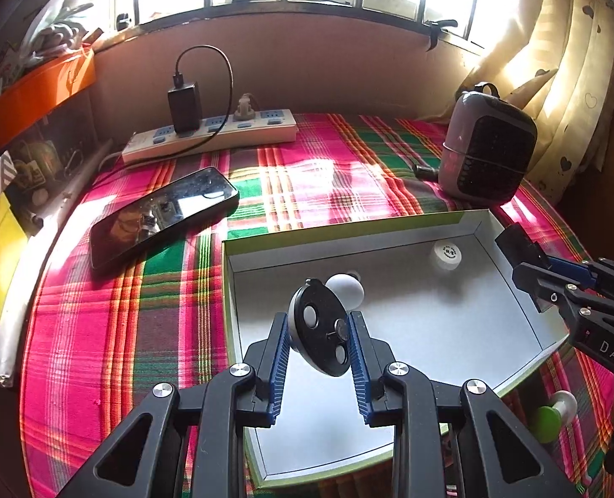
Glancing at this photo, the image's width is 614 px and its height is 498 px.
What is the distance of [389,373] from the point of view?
7.3 centimetres

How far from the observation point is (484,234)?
21.4 centimetres

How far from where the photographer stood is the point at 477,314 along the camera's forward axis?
0.561 ft

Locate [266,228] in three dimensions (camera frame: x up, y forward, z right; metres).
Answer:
(0.018, 0.221, -0.035)

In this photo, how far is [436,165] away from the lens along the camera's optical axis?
33.1 centimetres

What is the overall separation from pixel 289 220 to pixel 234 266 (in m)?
0.07

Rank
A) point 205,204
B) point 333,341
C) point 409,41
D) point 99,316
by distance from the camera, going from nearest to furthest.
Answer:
point 333,341 → point 99,316 → point 205,204 → point 409,41

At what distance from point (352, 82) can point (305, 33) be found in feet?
0.45

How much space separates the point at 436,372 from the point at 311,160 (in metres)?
0.26

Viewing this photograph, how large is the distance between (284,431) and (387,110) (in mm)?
564

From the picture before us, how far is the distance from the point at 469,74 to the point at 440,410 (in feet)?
1.97

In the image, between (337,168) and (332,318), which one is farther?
(337,168)

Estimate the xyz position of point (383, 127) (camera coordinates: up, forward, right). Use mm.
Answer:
(214, 405, 132)

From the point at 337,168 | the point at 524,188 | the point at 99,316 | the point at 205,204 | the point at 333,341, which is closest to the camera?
the point at 333,341

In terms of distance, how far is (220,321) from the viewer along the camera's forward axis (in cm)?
16.4

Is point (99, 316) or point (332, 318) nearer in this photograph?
point (332, 318)

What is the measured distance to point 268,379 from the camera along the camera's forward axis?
73mm

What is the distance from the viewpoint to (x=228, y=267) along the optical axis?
0.547 ft

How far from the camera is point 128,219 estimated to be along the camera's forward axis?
0.21 meters

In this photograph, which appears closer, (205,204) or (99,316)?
(99,316)

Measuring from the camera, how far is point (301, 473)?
0.10 metres

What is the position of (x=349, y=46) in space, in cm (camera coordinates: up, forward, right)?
(38.2, 37.3, 7.6)

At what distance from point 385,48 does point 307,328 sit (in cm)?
53.1
